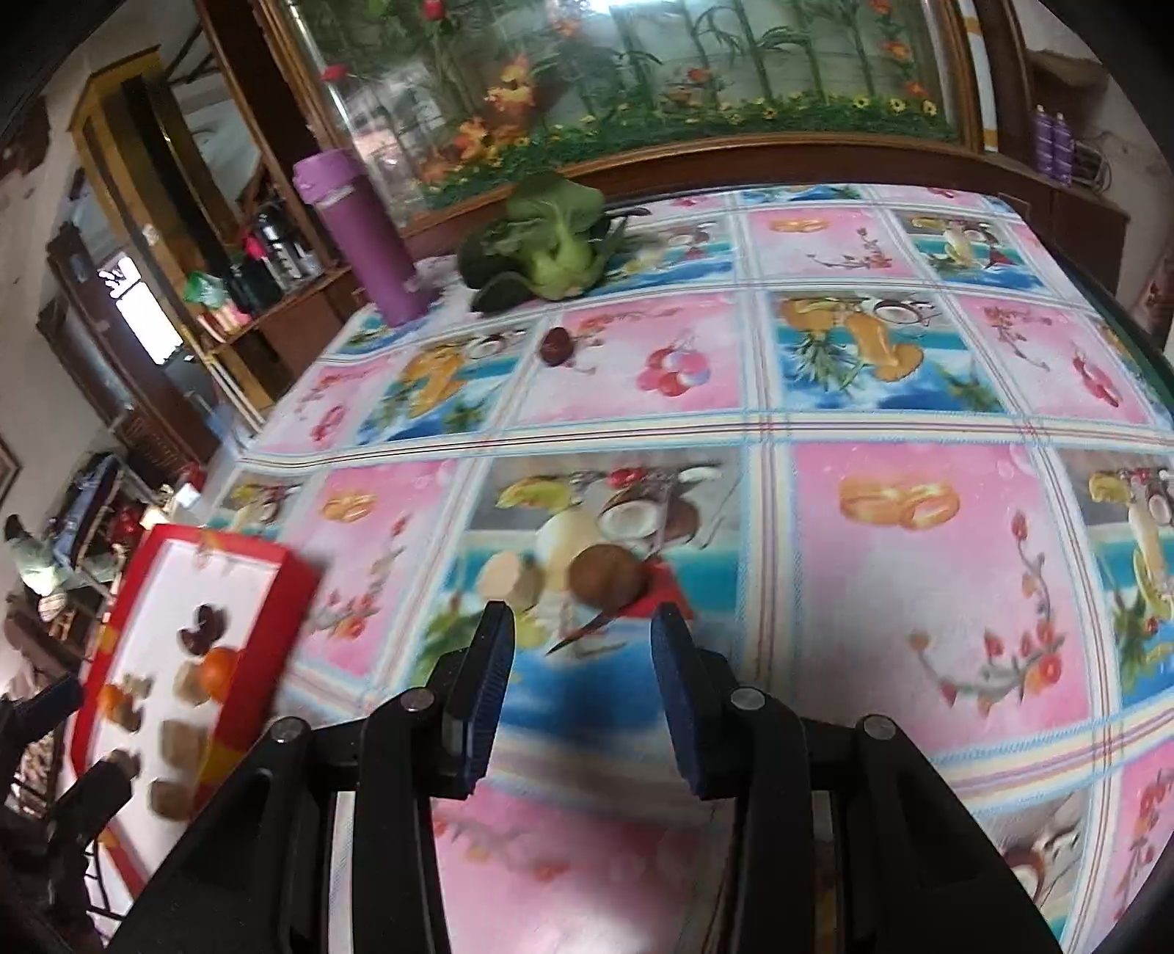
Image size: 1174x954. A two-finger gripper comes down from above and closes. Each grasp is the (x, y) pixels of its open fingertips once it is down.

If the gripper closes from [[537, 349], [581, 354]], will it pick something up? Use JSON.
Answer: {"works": true}

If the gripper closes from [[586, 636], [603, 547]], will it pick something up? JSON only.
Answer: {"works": true}

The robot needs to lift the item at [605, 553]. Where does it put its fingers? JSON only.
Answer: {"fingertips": [[556, 591], [668, 577]]}

